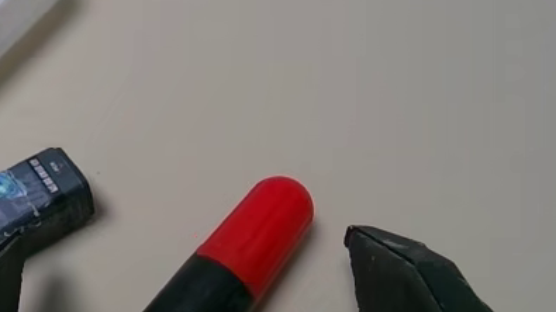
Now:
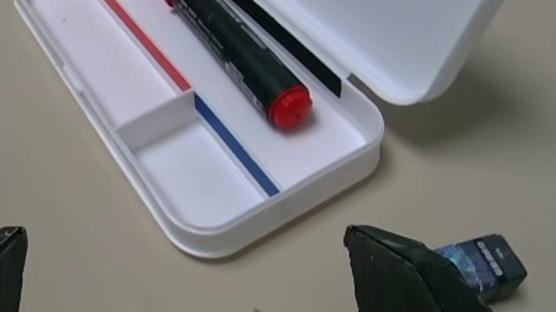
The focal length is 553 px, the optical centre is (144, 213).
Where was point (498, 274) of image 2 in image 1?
[53, 191]
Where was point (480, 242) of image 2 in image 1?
[33, 160]
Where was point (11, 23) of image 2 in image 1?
out of view
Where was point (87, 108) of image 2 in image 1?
out of view
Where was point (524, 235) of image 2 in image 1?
[102, 142]
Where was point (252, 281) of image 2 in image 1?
out of view
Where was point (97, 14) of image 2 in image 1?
out of view
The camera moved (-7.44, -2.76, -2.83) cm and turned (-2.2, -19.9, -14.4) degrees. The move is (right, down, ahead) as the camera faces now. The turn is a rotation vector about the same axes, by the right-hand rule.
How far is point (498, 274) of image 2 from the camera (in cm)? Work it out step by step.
Match in image 1: (53, 191)
Lens distortion: small
With the camera's turn undone = (53, 191) rotated by (2.2, 19.9, 14.4) degrees = (256, 172)
Parallax in x = 256 − 498 = -242 px
Pixels from centre = 256 − 144 = 112 px
Depth = (focal length × move right − pixels from centre × move ahead) ÷ parallax = (553 × (-7.44) − 112 × (-2.83)) ÷ (-242) = (-4114.32 − (-316.96)) ÷ (-242) = -3797.36 ÷ (-242) = 15.7 cm
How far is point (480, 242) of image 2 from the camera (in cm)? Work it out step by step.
Match in image 1: (33, 160)
Lens distortion: small
With the camera's turn undone = (33, 160) rotated by (2.2, 19.9, 14.4) degrees = (245, 137)
Parallax in x = 245 − 480 = -235 px
Pixels from centre = 245 − 144 = 101 px
Depth = (focal length × move right − pixels from centre × move ahead) ÷ parallax = (553 × (-7.44) − 101 × (-2.83)) ÷ (-235) = (-4114.32 − (-285.83)) ÷ (-235) = -3828.49 ÷ (-235) = 16.3 cm
